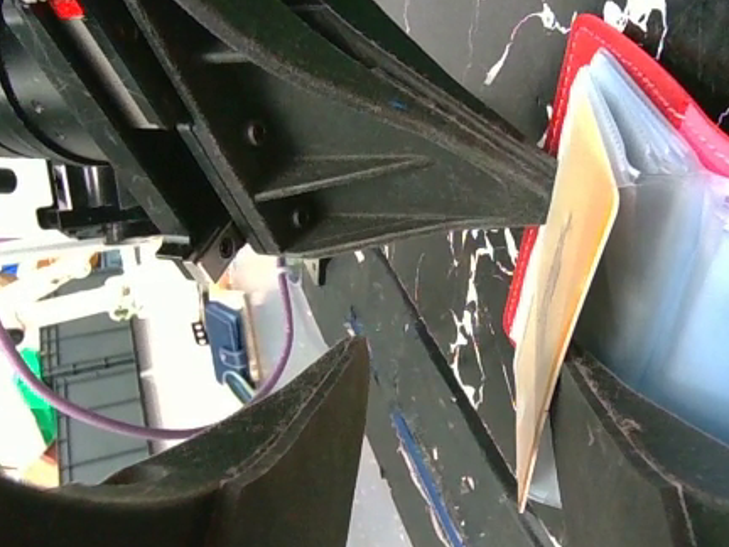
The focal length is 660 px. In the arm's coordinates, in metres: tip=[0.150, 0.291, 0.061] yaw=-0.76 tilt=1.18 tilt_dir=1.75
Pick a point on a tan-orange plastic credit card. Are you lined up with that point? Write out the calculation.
Tan-orange plastic credit card: pixel (584, 205)
Going straight down, the gripper lands at: (526, 337)
Gap right in the picture ≈ 0.022 m
Gap up in the picture ≈ 0.036 m
Picture right, in the arm's axes = (cos(yaw), sin(yaw)) = (cos(-0.76), sin(-0.76)) = (0.725, -0.689)
Picture up, in the arm's axes = (-sin(yaw), cos(yaw)) = (0.689, 0.725)
Move = gap right × picture right + gap up × picture up = 0.022 × (0.725, -0.689) + 0.036 × (0.689, 0.725) = (0.041, 0.011) m
Goal = tip + move = (0.150, 0.291) + (0.041, 0.011) = (0.191, 0.302) m
Distance to move = √(0.041² + 0.011²) = 0.042 m
Lined up (within 0.02 m)? 0.042 ≥ 0.02, so no
